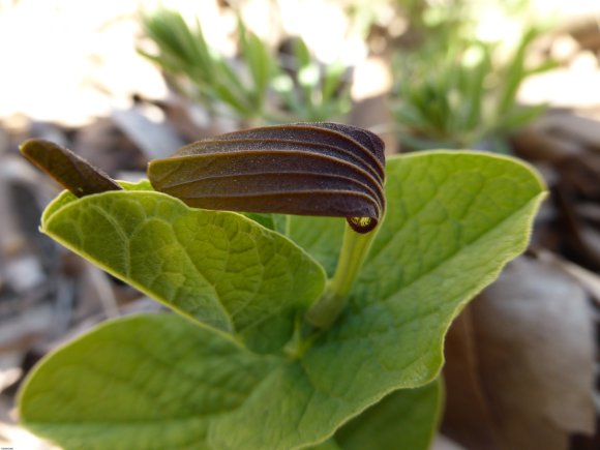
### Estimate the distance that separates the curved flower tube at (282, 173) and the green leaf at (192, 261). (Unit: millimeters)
16 millimetres

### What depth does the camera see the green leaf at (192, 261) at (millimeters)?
94 millimetres

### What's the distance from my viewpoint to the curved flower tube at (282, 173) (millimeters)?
84 millimetres

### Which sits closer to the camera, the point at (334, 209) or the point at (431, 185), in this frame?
The point at (334, 209)

